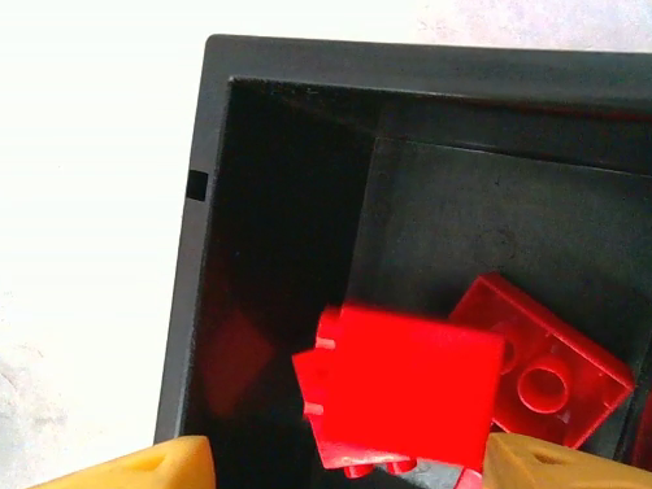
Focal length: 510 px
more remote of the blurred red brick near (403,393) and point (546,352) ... point (546,352)
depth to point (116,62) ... 25.4 cm
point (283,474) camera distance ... 18.3 cm
